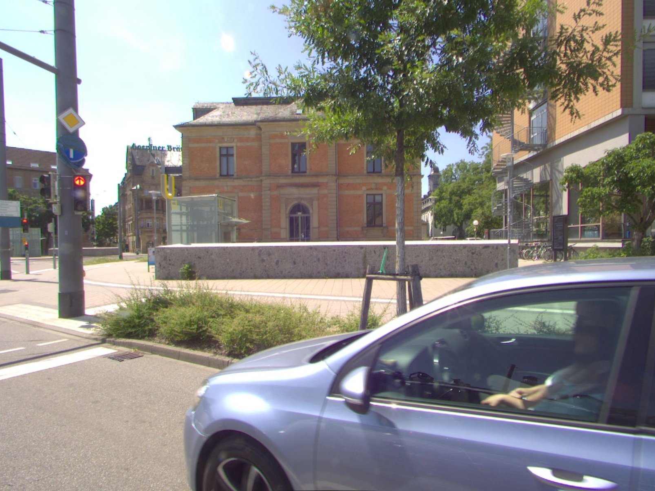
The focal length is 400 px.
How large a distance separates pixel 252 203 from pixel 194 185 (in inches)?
201

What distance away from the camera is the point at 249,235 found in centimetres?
3376

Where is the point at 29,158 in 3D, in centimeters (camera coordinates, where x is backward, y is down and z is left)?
(-7759, -1610, 5737)

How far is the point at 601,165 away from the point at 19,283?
88.2 ft

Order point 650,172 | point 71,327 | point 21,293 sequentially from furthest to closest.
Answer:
point 650,172 > point 21,293 > point 71,327

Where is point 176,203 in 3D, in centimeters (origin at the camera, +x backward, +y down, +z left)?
(-2496, -247, 937)

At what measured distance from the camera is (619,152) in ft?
62.1

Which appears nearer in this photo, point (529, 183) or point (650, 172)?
point (650, 172)

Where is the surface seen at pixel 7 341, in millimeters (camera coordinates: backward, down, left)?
(-6872, 1579, 5493)

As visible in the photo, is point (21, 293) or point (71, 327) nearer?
point (71, 327)

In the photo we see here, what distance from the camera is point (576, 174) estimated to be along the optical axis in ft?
67.1

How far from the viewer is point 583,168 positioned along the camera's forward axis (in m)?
20.3

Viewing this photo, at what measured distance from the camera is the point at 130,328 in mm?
6860

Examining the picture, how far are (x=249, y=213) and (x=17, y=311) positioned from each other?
78.7 ft

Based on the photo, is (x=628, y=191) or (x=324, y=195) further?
(x=324, y=195)

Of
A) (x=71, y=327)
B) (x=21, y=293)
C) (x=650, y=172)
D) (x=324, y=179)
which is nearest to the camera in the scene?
(x=71, y=327)

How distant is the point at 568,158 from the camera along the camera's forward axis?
86.4 ft

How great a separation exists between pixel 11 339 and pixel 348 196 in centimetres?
2792

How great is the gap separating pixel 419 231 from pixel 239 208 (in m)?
15.1

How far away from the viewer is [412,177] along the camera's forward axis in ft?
18.2

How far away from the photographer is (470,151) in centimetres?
515

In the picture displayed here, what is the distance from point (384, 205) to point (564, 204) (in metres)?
12.8

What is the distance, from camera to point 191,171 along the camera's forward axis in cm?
3399
